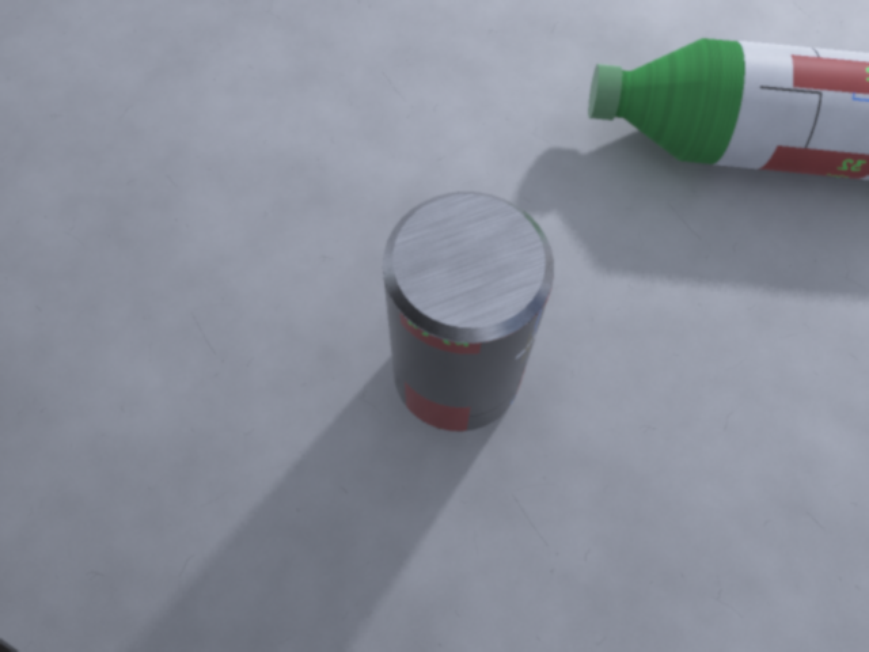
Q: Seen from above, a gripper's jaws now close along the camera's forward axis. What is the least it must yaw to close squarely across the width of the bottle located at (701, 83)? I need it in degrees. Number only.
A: 7
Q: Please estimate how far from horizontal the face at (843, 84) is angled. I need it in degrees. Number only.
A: 15
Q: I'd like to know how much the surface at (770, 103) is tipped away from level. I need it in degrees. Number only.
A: 38
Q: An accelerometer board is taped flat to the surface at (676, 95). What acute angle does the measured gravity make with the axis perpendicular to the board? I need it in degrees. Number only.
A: 47
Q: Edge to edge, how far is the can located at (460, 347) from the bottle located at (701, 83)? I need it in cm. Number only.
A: 13.0
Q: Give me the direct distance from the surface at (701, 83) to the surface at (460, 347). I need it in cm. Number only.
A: 22.2
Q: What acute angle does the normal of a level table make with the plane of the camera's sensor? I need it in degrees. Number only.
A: 66
